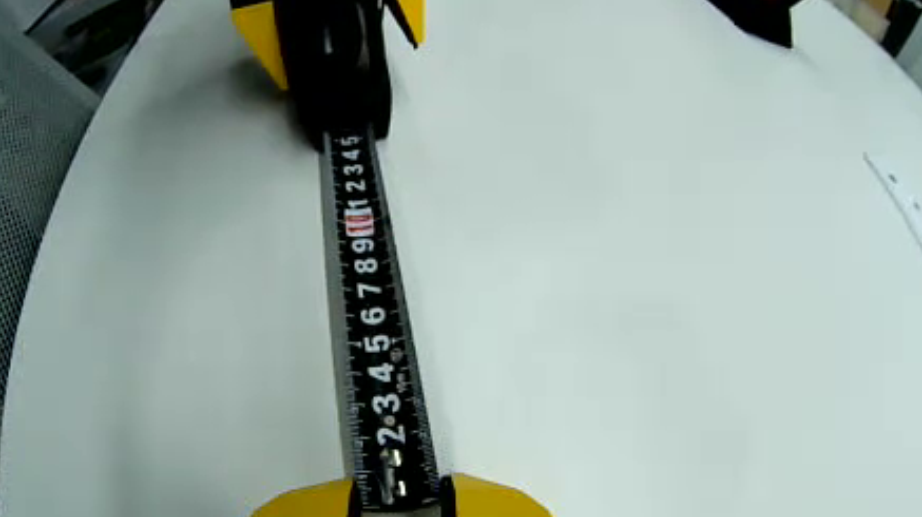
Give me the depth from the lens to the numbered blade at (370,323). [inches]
~5.8 in

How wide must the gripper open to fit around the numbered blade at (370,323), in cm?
~2.5 cm

